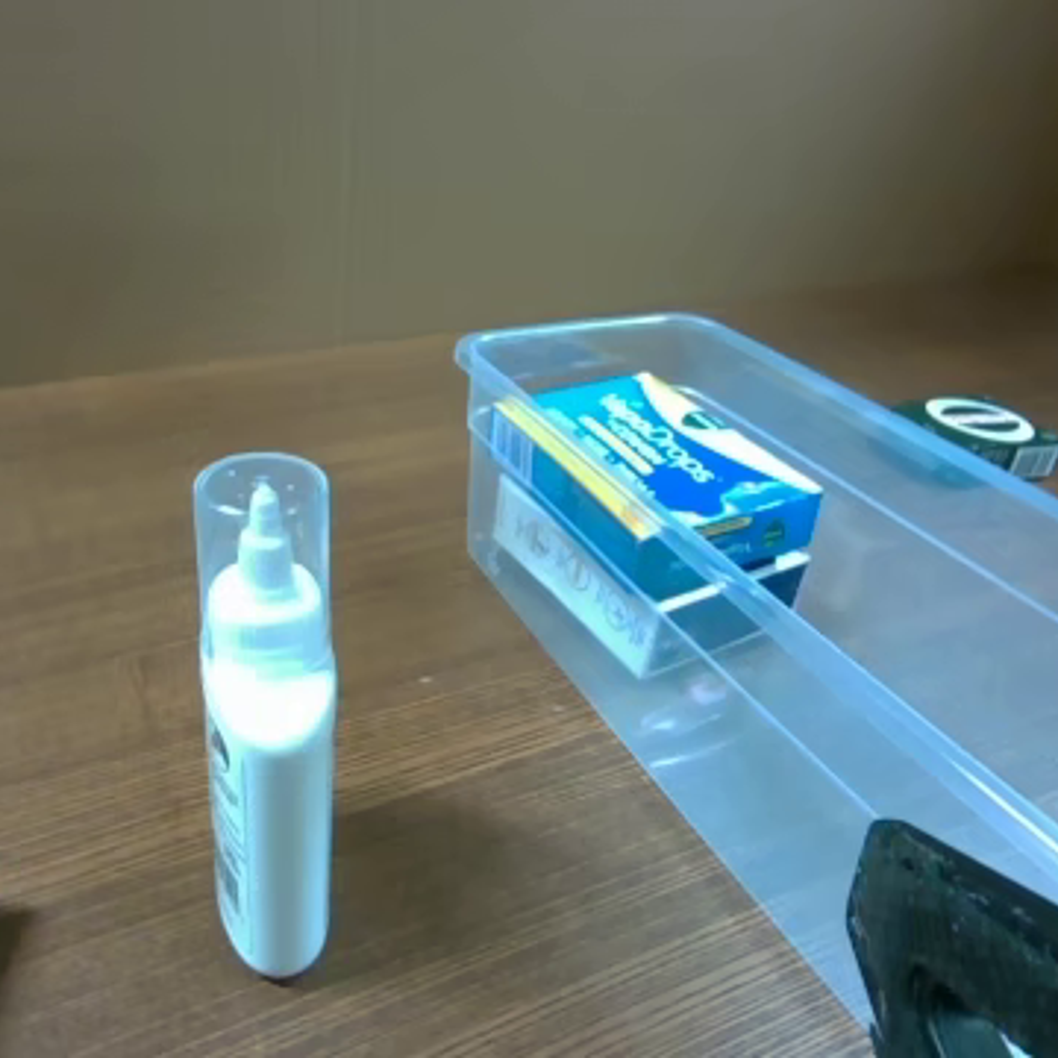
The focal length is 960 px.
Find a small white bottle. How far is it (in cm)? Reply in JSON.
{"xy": [263, 498], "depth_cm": 20.3}
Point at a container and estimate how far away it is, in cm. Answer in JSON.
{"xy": [1015, 689], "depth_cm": 32.9}
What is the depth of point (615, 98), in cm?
63.4
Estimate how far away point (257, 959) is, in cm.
25.3
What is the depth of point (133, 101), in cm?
51.8
